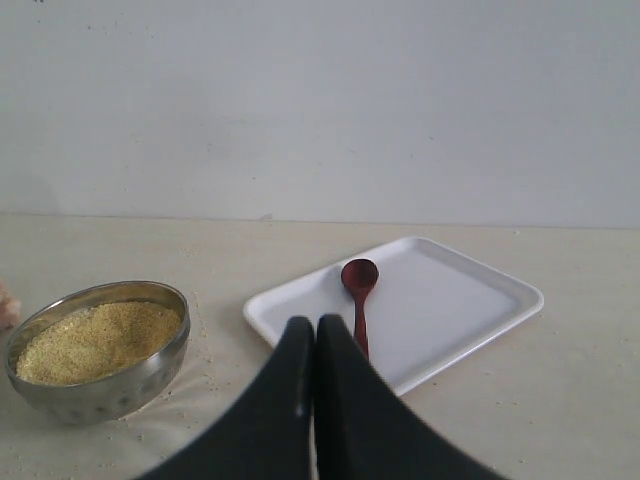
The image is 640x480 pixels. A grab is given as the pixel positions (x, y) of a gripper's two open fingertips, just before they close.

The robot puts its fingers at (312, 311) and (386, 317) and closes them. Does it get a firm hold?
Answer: No

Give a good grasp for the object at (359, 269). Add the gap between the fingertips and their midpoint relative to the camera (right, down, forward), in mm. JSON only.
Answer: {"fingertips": [[325, 283], [390, 295]], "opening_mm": 75, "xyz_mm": [42, 77, 536]}

